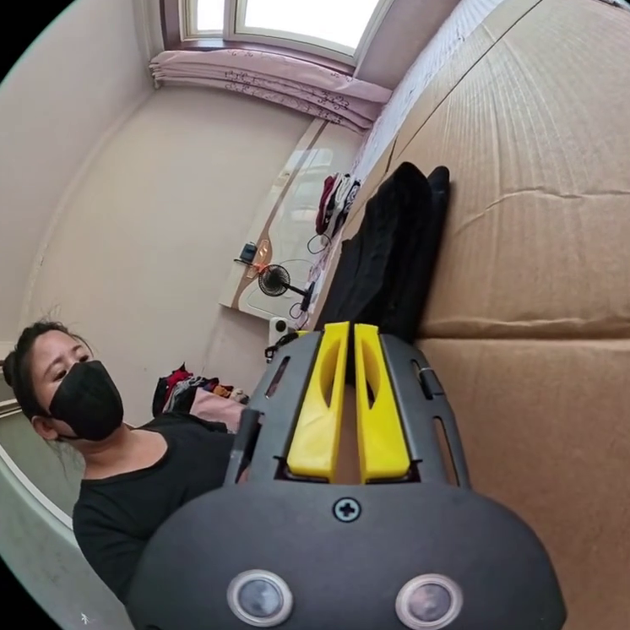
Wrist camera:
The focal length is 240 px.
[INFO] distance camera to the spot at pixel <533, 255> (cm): 16.5
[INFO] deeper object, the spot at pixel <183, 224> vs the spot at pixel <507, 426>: spot at pixel <183, 224>
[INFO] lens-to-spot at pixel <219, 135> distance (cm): 317.1
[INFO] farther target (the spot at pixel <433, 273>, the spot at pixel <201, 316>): spot at pixel <201, 316>
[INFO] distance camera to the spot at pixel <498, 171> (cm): 23.8
